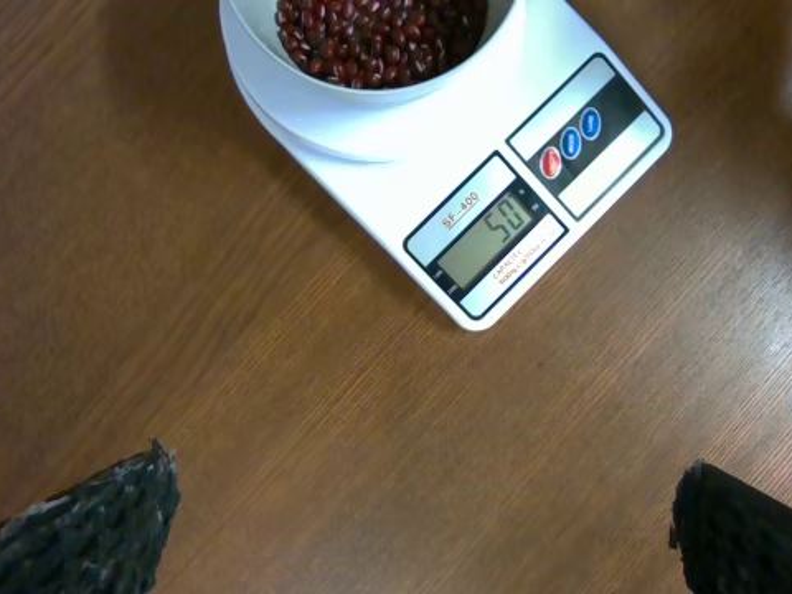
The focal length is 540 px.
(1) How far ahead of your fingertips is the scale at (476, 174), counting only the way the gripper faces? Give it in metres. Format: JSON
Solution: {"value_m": 0.199}
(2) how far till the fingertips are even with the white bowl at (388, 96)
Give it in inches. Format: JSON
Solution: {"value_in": 6.0}
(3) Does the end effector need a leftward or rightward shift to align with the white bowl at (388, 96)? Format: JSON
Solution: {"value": "left"}
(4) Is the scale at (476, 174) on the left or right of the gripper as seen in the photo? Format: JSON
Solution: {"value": "right"}
